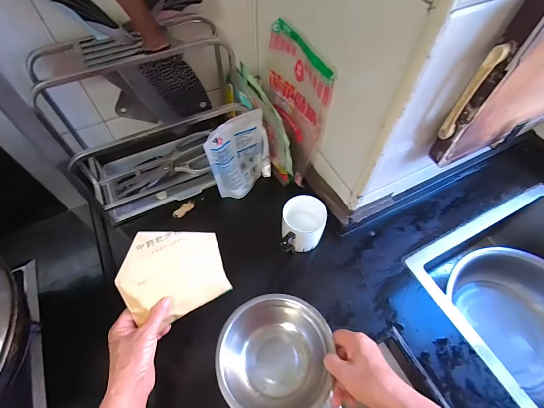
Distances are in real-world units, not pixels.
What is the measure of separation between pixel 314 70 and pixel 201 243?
327mm

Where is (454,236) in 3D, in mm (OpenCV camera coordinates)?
(374, 67, 600)

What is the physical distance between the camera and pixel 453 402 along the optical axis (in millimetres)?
440

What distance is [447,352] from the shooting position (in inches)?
19.09

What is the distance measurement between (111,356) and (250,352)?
0.647ft

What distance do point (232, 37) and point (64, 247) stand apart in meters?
0.742

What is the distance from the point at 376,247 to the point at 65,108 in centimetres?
64.3

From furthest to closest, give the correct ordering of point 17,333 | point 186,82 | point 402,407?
1. point 186,82
2. point 17,333
3. point 402,407

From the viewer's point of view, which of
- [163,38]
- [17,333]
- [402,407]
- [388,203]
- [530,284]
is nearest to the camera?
[402,407]

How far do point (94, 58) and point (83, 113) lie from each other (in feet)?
0.582

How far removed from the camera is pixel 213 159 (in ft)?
1.760

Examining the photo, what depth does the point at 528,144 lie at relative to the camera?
0.704m

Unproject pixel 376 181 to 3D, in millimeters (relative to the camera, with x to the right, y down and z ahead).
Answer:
(175, -38, 491)

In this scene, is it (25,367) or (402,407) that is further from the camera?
(25,367)

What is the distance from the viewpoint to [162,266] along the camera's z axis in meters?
0.436

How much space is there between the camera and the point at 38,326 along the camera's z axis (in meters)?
0.482

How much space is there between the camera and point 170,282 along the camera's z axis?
0.439m

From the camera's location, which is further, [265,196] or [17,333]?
[265,196]

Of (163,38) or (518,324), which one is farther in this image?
(518,324)

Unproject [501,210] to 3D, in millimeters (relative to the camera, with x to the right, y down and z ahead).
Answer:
(483, 14, 616)

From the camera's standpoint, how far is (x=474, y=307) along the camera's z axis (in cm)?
73.2

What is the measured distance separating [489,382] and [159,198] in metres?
0.668

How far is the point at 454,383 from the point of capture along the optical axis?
463mm
